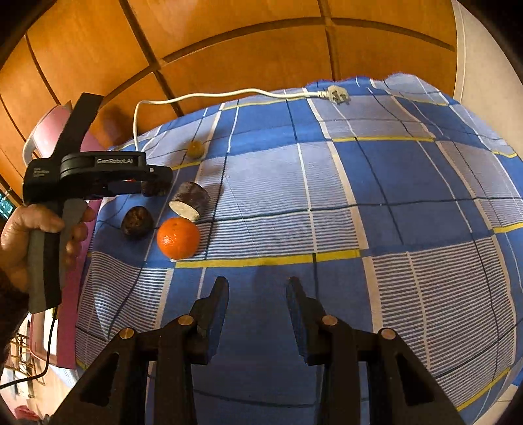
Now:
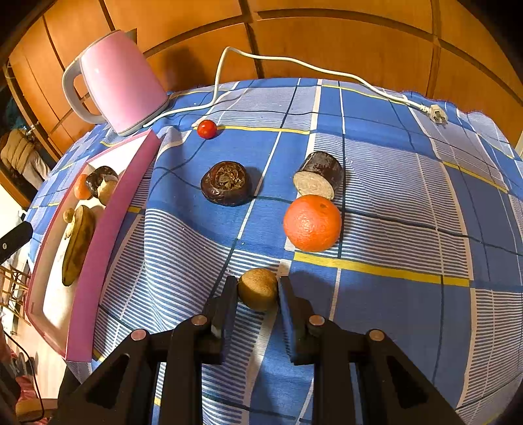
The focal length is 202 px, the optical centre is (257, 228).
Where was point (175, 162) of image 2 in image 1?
[109, 214]
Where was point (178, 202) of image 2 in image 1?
[110, 243]
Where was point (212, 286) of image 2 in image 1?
[125, 297]
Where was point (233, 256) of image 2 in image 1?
[141, 272]
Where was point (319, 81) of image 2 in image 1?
[222, 105]
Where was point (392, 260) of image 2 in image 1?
[252, 251]
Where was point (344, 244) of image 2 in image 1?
[209, 247]
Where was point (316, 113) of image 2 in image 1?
[210, 140]
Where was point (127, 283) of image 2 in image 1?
[88, 307]
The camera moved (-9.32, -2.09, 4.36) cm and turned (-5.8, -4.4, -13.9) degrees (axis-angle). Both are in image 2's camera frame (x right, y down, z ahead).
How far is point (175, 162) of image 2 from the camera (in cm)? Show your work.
Match in image 1: (109, 214)
Lens distortion: too large to triangulate
Estimated depth ≈ 20.4 cm
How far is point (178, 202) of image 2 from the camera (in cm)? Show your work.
Match in image 1: (110, 243)
Lens distortion: too large to triangulate
Estimated depth ≈ 16.3 cm
